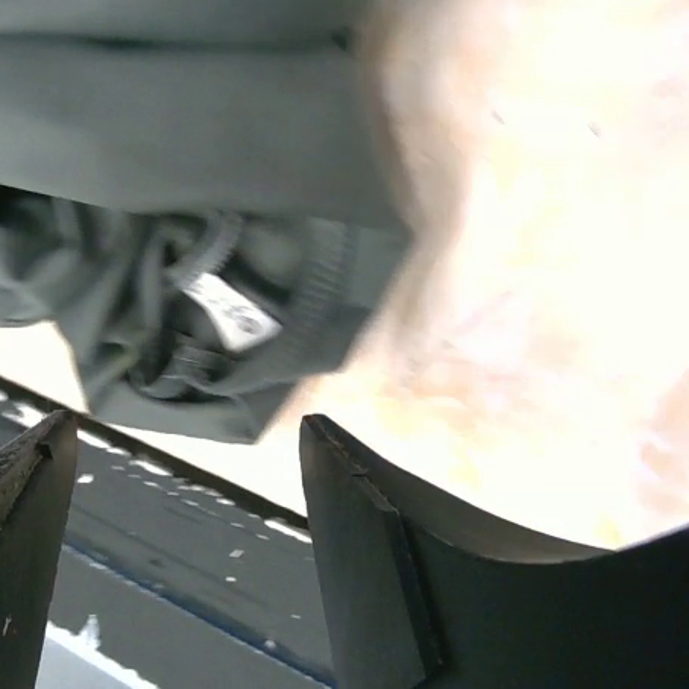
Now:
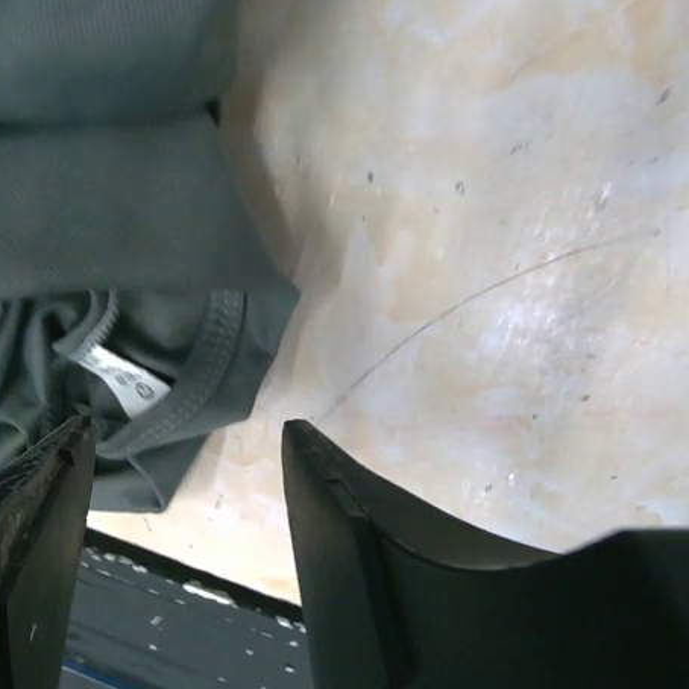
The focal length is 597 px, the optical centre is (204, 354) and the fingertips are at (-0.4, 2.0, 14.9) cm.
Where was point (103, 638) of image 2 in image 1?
[184, 566]
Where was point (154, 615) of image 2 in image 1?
[235, 548]
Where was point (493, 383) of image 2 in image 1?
[612, 338]
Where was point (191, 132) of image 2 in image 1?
[320, 62]
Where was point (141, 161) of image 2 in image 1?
[270, 87]
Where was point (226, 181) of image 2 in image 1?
[357, 113]
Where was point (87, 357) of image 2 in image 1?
[194, 285]
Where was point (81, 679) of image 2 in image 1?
[159, 603]
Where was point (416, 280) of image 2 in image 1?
[540, 225]
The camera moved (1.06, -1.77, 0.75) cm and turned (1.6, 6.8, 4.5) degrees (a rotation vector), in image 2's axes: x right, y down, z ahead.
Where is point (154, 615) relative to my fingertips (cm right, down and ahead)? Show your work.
In image 1: (235, 548)
Lens distortion: small
Without the rotation = (235, 548) rotated by (-1.6, -6.8, -4.5) degrees = (180, 566)
Parallax in y = 566 - 615 = -49 px
Pixels from centre = 566 - 354 = 212 px
Depth = (focal length * move down - pixels from centre * move ahead) / parallax = (597 * (-1.77) - 212 * 0.75) / (-49) = (-1056.69 - 159) / (-49) = -1215.69 / (-49) = 24.8 cm
Right of the camera = (x - centre x) * depth / focal length = (154 - 204) * 24.8 / 597 = -2.1 cm
Down from the camera = (y - centre y) * depth / focal length = (615 - 354) * 24.8 / 597 = 10.8 cm
Offset = (right, down, depth) - fingertips = (-2.1, 10.8, 24.8) - (-0.4, 2.0, 14.9) = (-1.7, 8.8, 9.9) cm
Is that point where the fingertips would close? no
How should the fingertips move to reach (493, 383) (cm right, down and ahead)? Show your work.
In image 1: (612, 338)
Lens distortion: small
Without the rotation = (612, 338) rotated by (-1.6, -6.8, -4.5) degrees = (514, 328)
Parallax in y = 328 - 383 = -55 px
Pixels from centre = 328 - 354 = -26 px
Depth = (focal length * move down - pixels from centre * move ahead) / parallax = (597 * (-1.77) - (-26) * 0.75) / (-55) = (-1056.69 - (-19.5)) / (-55) = -1037.19 / (-55) = 18.9 cm
Right of the camera = (x - centre x) * depth / focal length = (493 - 204) * 18.9 / 597 = 9.1 cm
Down from the camera = (y - centre y) * depth / focal length = (383 - 354) * 18.9 / 597 = 0.9 cm
Offset = (right, down, depth) - fingertips = (9.1, 0.9, 18.9) - (-0.4, 2.0, 14.9) = (9.5, -1.1, 4.0) cm
Is that point where the fingertips would close? no
